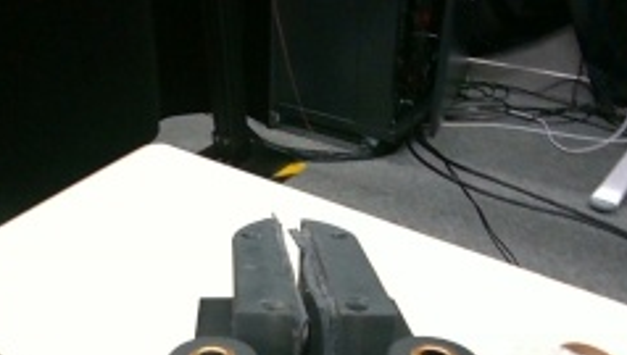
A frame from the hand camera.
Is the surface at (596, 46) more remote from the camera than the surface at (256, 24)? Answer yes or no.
yes
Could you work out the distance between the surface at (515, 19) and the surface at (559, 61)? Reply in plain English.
The actual distance between the surface at (515, 19) and the surface at (559, 61) is close to 23 cm.
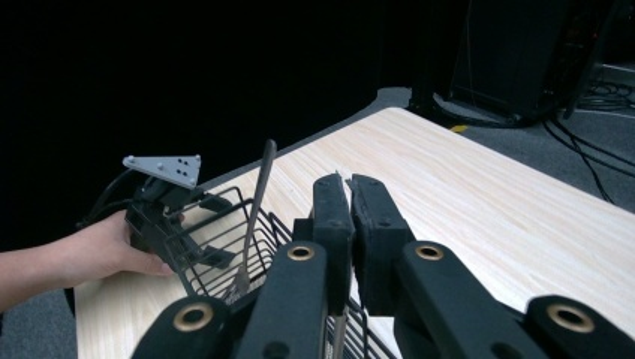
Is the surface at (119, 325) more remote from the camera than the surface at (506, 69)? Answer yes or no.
no
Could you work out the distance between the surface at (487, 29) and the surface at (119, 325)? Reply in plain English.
The actual distance between the surface at (487, 29) and the surface at (119, 325) is close to 171 cm.
